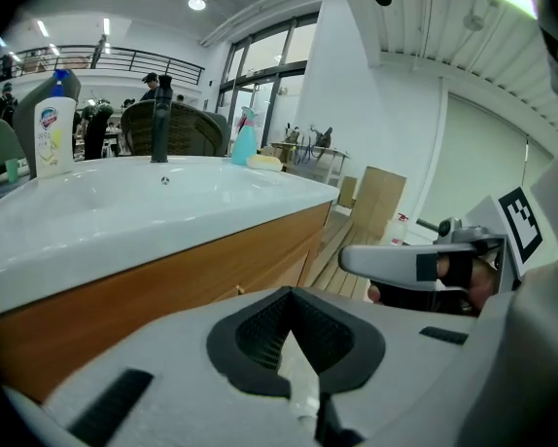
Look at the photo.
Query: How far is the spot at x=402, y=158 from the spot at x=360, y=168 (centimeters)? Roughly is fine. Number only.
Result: 64
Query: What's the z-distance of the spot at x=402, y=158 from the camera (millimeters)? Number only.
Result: 1525
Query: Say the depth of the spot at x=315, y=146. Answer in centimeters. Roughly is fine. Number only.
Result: 157
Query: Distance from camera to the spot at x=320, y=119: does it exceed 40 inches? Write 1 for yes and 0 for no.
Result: 1
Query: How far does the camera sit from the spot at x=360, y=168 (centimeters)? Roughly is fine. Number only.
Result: 192
